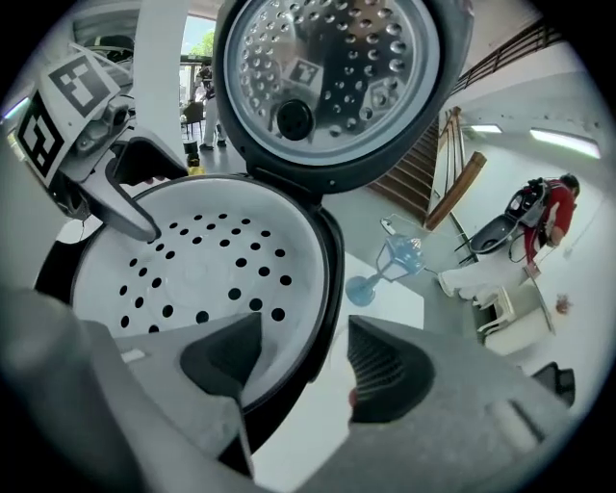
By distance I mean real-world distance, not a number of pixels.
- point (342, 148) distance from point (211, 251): 18 centimeters
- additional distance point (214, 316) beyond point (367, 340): 3 centimeters
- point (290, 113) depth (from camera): 13 centimeters
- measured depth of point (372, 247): 125 centimeters
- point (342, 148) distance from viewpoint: 13 centimeters
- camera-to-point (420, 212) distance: 187 centimeters
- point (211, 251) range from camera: 14 centimeters
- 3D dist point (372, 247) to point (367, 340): 132 centimeters
